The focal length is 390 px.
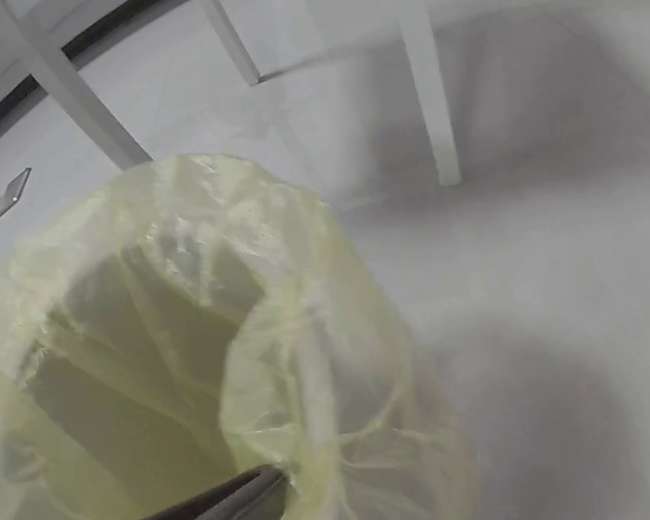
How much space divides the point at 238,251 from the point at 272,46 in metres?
0.812

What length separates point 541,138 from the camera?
0.427 m

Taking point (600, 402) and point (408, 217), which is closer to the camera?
point (600, 402)

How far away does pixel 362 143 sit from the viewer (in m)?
0.546

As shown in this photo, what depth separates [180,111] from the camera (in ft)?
2.742

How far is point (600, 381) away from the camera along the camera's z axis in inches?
10.79

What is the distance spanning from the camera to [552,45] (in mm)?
512

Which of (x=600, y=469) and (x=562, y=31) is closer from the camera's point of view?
(x=600, y=469)

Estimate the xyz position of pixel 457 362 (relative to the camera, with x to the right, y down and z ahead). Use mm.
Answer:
(119, 96, 345)

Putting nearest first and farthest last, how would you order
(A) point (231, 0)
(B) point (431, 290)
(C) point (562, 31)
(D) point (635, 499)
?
(D) point (635, 499), (B) point (431, 290), (C) point (562, 31), (A) point (231, 0)

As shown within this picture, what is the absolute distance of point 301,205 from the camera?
150mm

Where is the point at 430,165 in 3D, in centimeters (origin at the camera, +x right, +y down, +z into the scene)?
(12.6, -11.9, 47.6)

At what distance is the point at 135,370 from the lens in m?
0.232

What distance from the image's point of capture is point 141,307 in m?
0.219

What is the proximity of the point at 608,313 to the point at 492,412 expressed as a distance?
146mm

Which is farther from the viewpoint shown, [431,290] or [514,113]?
[514,113]

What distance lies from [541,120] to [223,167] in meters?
0.425

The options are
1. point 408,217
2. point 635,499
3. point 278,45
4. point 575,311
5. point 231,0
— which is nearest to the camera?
point 635,499

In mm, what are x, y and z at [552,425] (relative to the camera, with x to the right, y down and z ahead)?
(184, 144, 278)

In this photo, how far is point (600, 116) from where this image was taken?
0.407 m

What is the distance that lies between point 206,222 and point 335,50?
2.147ft

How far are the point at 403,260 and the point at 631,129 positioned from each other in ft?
1.107

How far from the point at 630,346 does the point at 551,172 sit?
0.732 ft
